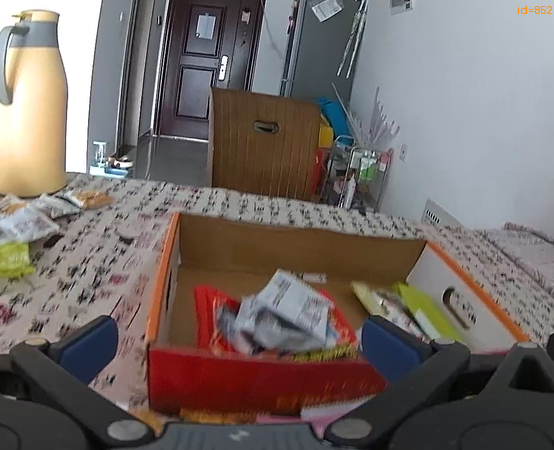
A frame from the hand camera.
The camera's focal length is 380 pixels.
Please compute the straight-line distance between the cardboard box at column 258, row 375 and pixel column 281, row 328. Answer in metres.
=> 0.055 metres
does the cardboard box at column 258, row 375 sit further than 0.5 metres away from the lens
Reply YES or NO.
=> NO
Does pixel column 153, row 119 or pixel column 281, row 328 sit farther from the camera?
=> pixel column 153, row 119
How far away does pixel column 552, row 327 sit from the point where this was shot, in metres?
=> 0.454 metres
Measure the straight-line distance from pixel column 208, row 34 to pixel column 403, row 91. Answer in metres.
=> 3.142 metres
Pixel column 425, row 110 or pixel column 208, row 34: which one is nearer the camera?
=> pixel column 425, row 110
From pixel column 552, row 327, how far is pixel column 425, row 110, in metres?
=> 1.573 metres
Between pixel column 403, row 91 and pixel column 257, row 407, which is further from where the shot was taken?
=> pixel column 403, row 91
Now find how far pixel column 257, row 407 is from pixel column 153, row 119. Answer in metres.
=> 4.746 metres
